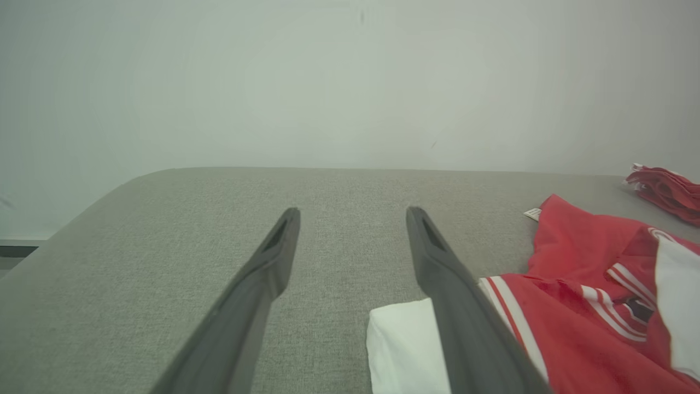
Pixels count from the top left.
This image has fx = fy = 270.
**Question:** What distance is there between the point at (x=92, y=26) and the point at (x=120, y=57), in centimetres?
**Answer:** approx. 6.6 cm

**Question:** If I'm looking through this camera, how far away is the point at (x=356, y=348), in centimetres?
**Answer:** approx. 19.2 cm

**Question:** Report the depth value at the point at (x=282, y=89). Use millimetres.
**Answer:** approx. 536 mm

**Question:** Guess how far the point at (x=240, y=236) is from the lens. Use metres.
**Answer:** approx. 0.281 m

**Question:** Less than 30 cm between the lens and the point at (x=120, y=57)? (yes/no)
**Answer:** no

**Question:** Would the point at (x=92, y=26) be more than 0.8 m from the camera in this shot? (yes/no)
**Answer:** no

